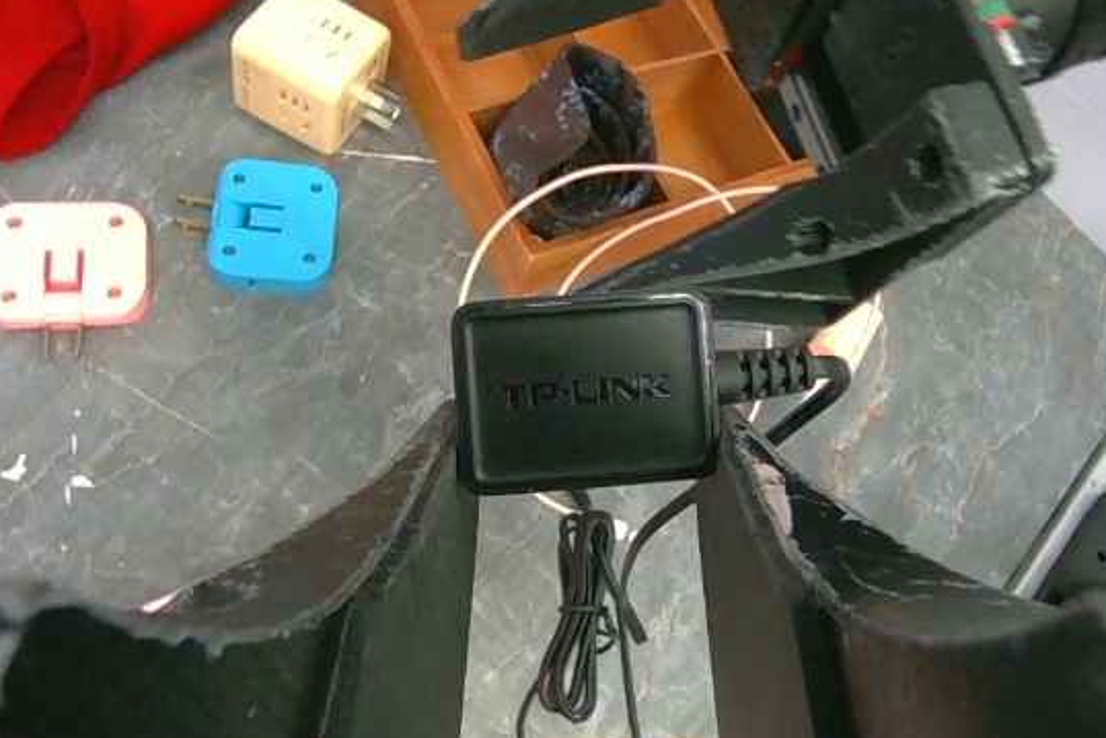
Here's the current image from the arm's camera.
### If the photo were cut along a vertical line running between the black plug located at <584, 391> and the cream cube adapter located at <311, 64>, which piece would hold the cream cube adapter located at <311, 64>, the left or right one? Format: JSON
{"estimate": "left"}

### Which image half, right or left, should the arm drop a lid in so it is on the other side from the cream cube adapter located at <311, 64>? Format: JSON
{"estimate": "right"}

